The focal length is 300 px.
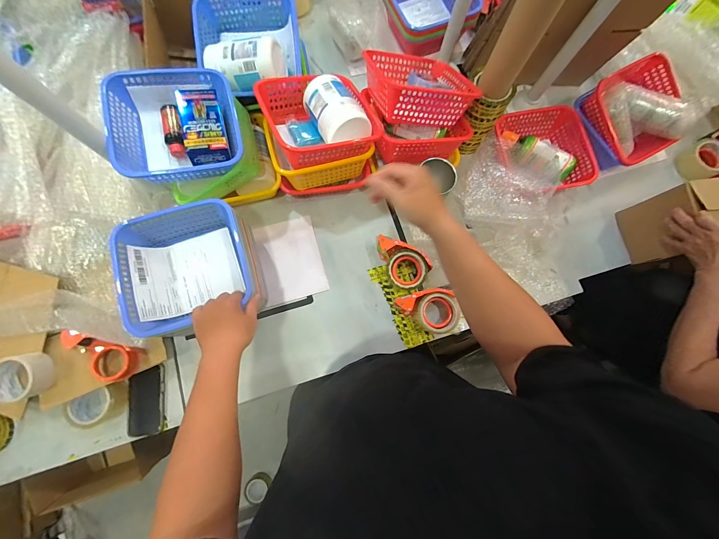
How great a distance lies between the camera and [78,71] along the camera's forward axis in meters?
0.704

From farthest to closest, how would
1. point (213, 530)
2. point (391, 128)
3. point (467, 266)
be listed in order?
1. point (391, 128)
2. point (467, 266)
3. point (213, 530)

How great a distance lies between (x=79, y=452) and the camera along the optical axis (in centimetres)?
67.9

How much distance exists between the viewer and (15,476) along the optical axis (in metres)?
0.646

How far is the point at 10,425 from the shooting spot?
674mm

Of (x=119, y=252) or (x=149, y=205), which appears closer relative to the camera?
(x=119, y=252)

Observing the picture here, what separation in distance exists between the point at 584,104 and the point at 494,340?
2.546ft

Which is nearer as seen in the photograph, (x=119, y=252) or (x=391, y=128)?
(x=119, y=252)

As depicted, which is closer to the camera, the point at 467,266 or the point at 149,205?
the point at 467,266

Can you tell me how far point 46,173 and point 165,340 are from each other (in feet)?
1.445

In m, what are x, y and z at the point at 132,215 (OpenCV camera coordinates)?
(-0.490, -0.117, 0.657)

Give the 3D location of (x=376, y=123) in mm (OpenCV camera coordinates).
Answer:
(36, -311, 647)

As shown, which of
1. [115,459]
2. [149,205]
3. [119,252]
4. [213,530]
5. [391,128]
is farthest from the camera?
[115,459]

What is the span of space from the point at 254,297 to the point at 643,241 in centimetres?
90.3

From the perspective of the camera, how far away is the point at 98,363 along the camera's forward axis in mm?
654

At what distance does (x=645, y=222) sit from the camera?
0.708 meters

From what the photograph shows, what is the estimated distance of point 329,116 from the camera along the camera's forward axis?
24.57 inches

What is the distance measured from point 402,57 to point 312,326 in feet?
2.279

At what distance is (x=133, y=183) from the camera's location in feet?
2.200

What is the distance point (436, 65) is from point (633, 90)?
19.32 inches

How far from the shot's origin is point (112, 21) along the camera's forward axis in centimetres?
70.8

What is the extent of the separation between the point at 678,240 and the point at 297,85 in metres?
0.880

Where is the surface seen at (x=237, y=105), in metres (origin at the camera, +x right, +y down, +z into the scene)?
(-0.263, -0.355, 0.659)
